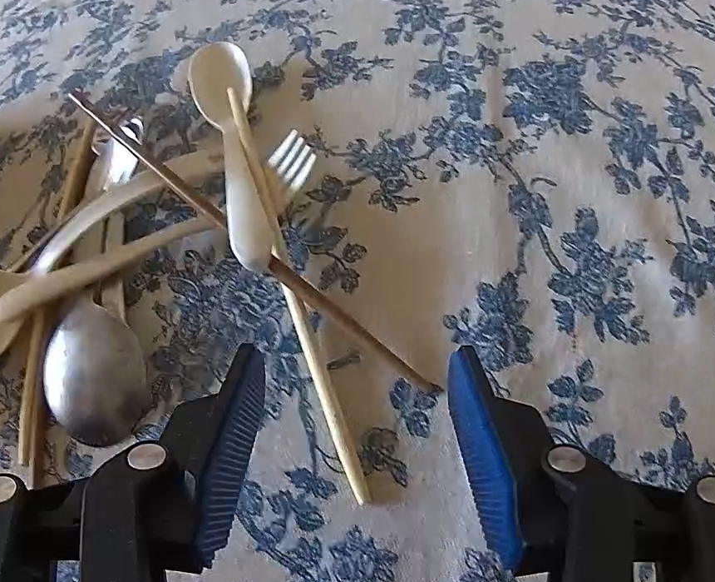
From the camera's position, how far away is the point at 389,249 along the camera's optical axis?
19.2cm

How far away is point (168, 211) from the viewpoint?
21.0cm

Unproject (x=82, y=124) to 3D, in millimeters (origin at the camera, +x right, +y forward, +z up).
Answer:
(-157, 251, 91)

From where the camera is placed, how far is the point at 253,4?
0.30m

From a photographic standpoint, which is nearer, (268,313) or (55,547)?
(55,547)

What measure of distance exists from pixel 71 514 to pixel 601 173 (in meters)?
0.22

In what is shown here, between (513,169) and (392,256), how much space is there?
6.8cm

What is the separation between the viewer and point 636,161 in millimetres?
207

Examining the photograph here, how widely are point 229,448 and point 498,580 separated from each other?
93 millimetres

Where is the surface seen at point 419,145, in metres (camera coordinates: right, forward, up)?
(0.028, 0.220, 0.064)

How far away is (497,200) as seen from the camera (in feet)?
0.66

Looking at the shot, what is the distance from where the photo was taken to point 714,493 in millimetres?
72

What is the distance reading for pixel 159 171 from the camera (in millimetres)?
191

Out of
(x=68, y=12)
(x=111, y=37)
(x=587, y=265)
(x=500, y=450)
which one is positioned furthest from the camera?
(x=68, y=12)

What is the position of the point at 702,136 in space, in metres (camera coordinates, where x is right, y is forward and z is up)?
(0.180, 0.213, 0.075)

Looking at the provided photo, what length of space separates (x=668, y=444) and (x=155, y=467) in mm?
153

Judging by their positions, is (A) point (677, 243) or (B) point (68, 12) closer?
(A) point (677, 243)

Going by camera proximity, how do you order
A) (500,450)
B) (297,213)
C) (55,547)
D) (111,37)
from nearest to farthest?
(55,547) < (500,450) < (297,213) < (111,37)

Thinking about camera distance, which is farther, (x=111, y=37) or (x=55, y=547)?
(x=111, y=37)

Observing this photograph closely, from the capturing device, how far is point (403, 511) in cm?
14.3

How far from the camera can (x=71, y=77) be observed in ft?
0.92

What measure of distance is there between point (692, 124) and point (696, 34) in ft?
0.38

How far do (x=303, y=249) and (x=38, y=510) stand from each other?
0.461 ft
